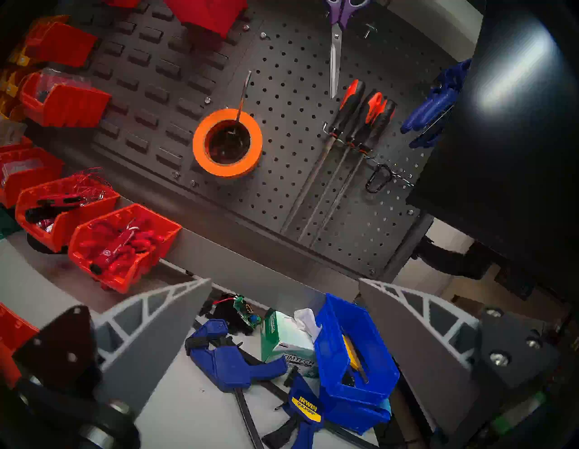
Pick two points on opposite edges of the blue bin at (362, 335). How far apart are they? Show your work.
Real size ≈ 19.7 cm
Edge pixels: (322, 306), (375, 407)
Size in the image = sqrt((375 - 322)^2 + (407 - 306)^2) = 114 px
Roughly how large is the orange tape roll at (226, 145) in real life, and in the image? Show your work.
Real size ≈ 11.7 cm
Edge pixels: (227, 108), (227, 178)
Size in the image = 178 - 108 = 70 px
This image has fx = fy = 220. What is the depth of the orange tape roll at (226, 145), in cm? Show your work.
Distance from the camera = focal length * real size / size in the image = 220 * 11.7 / 70 = 36.8 cm
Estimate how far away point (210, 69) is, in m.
0.368
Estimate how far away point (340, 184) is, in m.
0.424
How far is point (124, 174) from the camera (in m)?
0.416
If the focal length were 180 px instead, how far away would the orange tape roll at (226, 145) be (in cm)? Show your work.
Distance from the camera = focal length * real size / size in the image = 180 * 11.7 / 70 = 30.1 cm
